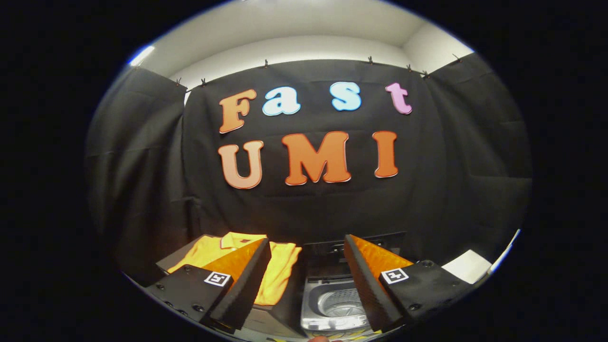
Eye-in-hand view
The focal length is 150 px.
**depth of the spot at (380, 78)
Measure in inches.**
Its depth is about 35.4 in.

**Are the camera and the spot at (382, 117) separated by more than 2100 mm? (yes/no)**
no

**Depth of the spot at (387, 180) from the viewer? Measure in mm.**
Somewhere near 909 mm.

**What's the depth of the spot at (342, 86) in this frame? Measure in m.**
It's 0.921 m away.

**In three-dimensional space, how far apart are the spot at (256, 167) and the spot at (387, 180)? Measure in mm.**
Around 853 mm, point to point.

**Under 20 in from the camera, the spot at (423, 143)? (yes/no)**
no

